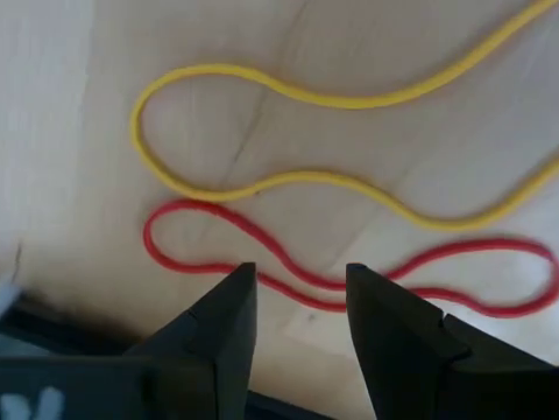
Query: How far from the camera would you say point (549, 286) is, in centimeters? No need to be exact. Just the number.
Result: 13
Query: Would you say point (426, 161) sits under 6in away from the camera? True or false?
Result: true
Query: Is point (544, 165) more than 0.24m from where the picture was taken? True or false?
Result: false
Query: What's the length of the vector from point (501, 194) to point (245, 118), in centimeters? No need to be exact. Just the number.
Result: 7
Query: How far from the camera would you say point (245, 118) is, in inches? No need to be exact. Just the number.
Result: 4
